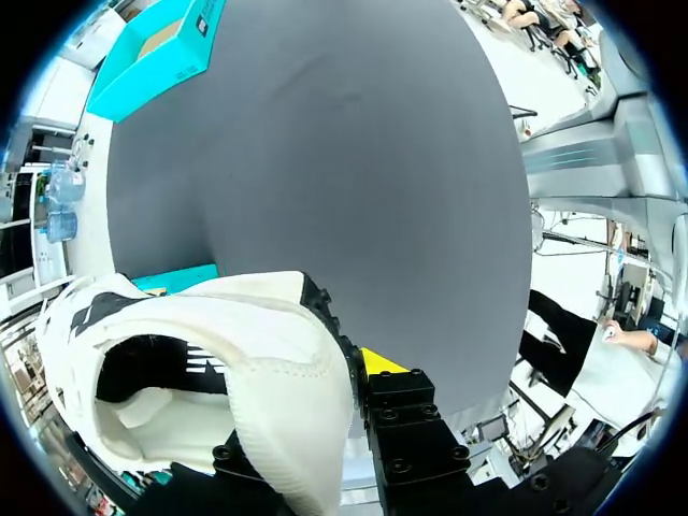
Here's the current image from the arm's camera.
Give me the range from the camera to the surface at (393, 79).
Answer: about 12.3 inches
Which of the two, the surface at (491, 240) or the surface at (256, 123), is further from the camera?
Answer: the surface at (491, 240)
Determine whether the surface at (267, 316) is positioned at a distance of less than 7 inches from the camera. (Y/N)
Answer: Y
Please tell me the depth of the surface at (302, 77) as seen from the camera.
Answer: about 12.0 inches
